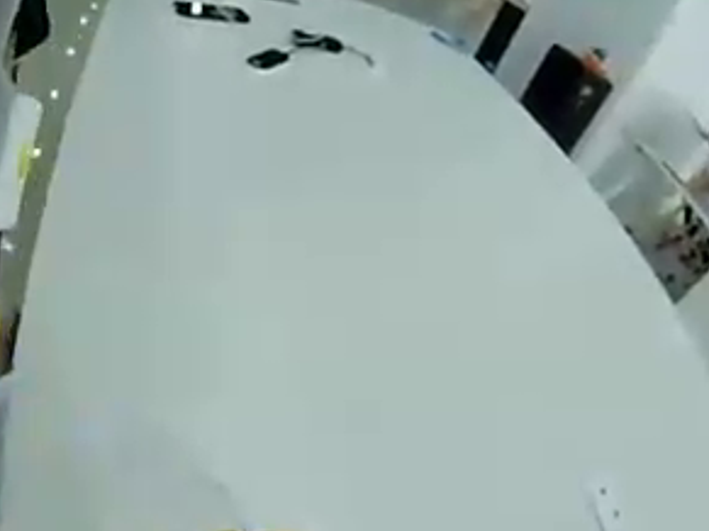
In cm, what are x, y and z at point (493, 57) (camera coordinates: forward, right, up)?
(351.1, 108.8, 152.3)

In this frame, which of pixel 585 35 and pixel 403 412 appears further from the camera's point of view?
pixel 585 35

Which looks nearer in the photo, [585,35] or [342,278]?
[342,278]

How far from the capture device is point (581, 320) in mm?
743

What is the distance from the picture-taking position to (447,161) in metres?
0.90

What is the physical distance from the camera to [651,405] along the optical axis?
0.69m

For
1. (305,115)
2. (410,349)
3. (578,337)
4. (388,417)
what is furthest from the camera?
(305,115)

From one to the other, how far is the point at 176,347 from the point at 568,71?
285.5 cm

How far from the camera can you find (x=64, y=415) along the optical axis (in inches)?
12.43

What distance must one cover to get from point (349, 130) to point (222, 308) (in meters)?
0.46

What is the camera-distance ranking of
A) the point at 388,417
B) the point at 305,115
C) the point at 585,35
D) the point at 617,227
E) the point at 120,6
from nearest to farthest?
the point at 388,417 → the point at 305,115 → the point at 120,6 → the point at 617,227 → the point at 585,35

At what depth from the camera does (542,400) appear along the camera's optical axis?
569 mm

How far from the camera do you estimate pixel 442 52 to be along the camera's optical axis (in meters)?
1.55

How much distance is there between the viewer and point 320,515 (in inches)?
14.12

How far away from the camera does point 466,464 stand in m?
0.46

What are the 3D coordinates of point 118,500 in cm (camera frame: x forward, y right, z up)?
(29.4, -15.4, -16.1)

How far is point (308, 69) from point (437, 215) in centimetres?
42.3

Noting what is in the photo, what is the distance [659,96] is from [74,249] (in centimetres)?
306.3

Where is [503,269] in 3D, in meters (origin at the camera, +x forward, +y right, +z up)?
(0.729, 0.218, -0.004)

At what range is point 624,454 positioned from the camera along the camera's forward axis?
576 millimetres

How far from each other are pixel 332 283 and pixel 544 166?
2.712ft

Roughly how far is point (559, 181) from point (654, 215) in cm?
243.6

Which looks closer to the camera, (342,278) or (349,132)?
(342,278)
